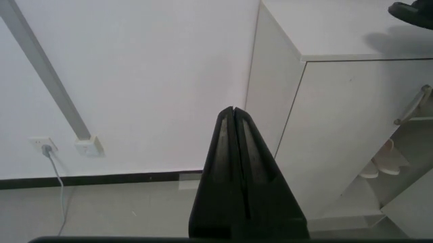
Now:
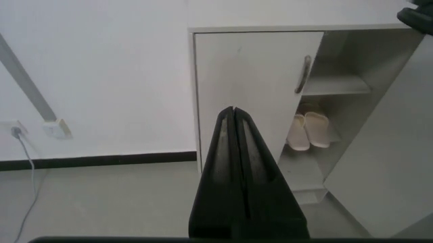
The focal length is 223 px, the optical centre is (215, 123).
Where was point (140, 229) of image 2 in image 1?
out of view
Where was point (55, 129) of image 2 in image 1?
[89, 147]
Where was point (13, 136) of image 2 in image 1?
[44, 155]
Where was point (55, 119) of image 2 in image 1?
[89, 137]
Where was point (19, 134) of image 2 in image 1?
[50, 152]
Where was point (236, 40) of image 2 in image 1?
[352, 69]
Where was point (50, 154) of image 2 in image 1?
[79, 172]
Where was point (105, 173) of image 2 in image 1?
[136, 191]
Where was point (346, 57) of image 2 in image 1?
hidden
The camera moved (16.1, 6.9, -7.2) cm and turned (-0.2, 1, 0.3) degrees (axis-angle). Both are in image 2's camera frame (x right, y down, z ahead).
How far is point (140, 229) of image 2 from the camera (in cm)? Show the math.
Match in image 1: out of view, so can't triangulate
Depth by eye ≈ 92.2 cm
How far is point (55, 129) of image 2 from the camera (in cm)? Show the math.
Match in image 1: (89, 147)
Lens distortion: small
With the camera's turn undone = (89, 147) rotated by (0.2, -1, -0.3) degrees = (84, 147)
Disparity in x = 84 − 55 = 29 px
Pixels from centre = 84 − 215 = -131 px
Depth = (focal length × move right − pixels from centre × move ahead) / disparity = (223 × 16.1 − (-131) × (-7.2)) / 29 = (3590.3 − 943.2) / 29 = 2647.1 / 29 = 91.3 cm
